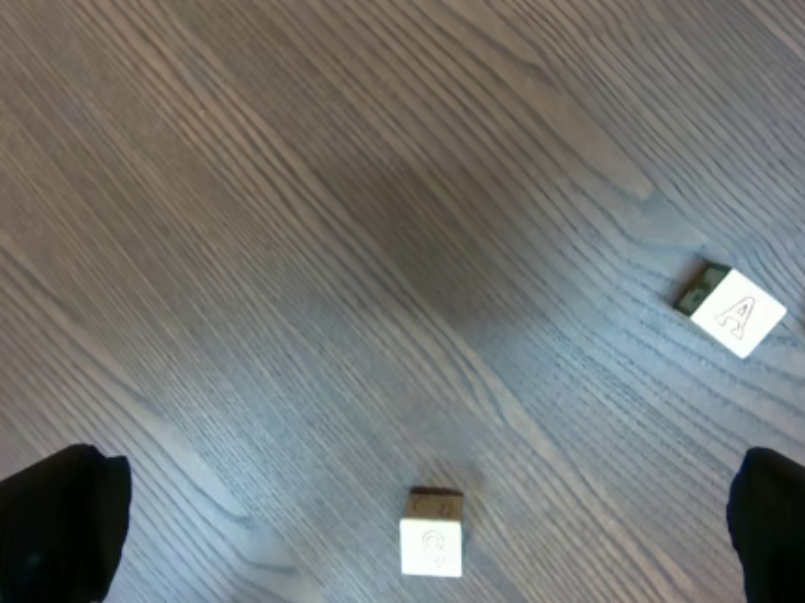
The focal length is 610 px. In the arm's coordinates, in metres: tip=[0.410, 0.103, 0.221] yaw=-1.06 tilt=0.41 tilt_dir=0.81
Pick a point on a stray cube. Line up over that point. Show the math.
Stray cube: pixel (430, 525)
Spot straight below the gripper: (458, 305)
Offset right in the picture ≈ -0.011 m
Offset up in the picture ≈ -0.107 m
Picture right, in the arm's axes = (cos(yaw), sin(yaw)) = (cos(-1.06), sin(-1.06)) = (0.489, -0.872)
Picture up, in the arm's axes = (-sin(yaw), cos(yaw)) = (0.872, 0.489)
Move = offset right * picture right + offset up * picture up = -0.011 * (0.489, -0.872) + (-0.107) * (0.872, 0.489) = (-0.099, -0.043) m
Target = tip + move = (0.410, 0.103) + (-0.099, -0.043) = (0.311, 0.060) m
Length of the move = sqrt((-0.099)^2 + (-0.043)^2) = 0.108 m
Lined up to begin with (within 0.02 m)? 0.108 >= 0.02, so no
